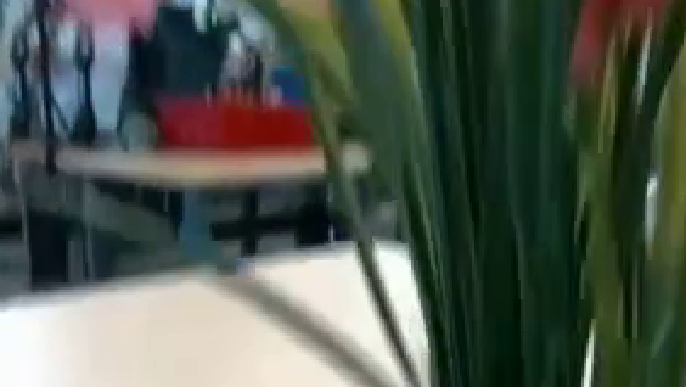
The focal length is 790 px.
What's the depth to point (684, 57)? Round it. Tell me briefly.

4 inches or so.

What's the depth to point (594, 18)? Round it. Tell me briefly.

4 inches or so.

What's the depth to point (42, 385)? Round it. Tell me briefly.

30 inches or so.

